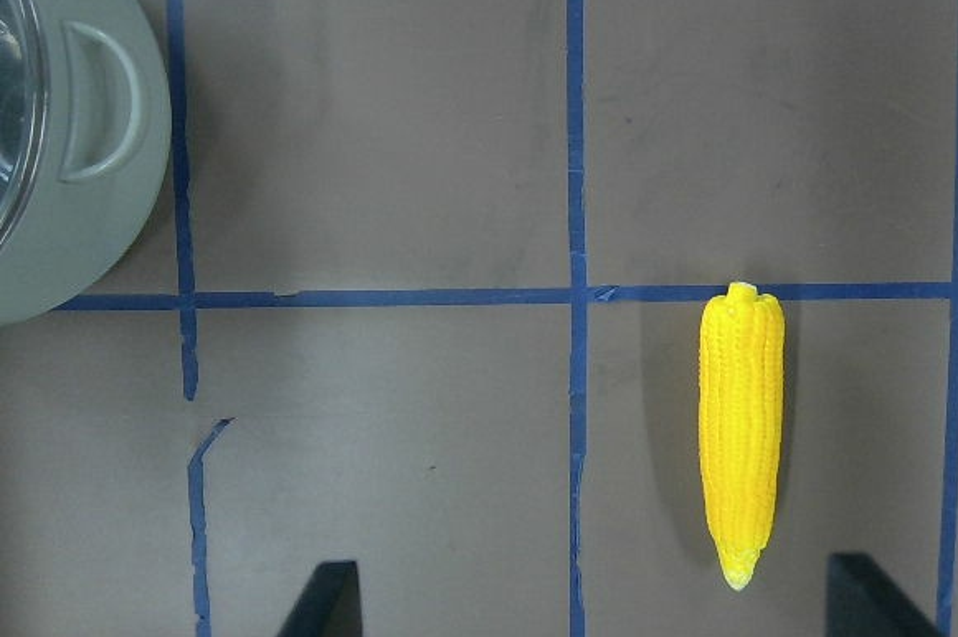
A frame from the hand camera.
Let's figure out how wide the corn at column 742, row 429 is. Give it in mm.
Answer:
The real width of the corn at column 742, row 429 is roughly 49 millimetres.
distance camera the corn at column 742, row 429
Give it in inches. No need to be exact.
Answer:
The camera is separated from the corn at column 742, row 429 by 17 inches.
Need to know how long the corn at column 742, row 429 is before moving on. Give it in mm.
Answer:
From one end to the other, the corn at column 742, row 429 is roughly 187 millimetres.
